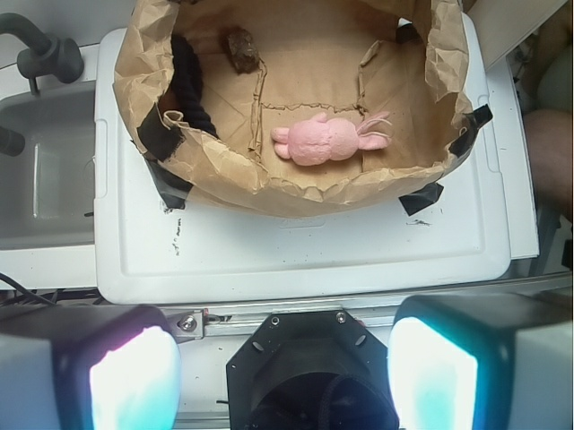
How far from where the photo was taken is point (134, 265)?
0.966ft

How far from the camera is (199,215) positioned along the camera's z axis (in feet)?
0.974

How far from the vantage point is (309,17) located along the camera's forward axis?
11.84 inches

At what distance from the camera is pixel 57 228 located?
13.89 inches

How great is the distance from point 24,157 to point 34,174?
0.027 metres

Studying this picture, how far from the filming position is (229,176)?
172 millimetres

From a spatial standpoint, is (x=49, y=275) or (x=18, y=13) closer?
(x=18, y=13)

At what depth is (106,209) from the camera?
299 mm

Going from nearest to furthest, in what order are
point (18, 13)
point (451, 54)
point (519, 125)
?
point (451, 54)
point (18, 13)
point (519, 125)

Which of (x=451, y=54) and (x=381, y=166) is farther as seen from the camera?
(x=381, y=166)

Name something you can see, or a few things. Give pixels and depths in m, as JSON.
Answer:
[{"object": "crumpled paper bag", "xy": [270, 192], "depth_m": 0.166}, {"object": "pink bunny", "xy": [328, 141], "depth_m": 0.263}]

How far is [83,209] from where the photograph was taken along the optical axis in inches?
14.32

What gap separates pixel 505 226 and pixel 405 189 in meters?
0.186

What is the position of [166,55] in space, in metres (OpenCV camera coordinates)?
(-0.076, -0.118, 0.206)

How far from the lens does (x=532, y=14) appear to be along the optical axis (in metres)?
0.224

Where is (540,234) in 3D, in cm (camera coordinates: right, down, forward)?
(30.2, 1.7, 30.9)

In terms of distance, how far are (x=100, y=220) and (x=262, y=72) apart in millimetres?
228

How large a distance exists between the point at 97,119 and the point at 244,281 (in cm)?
23.5
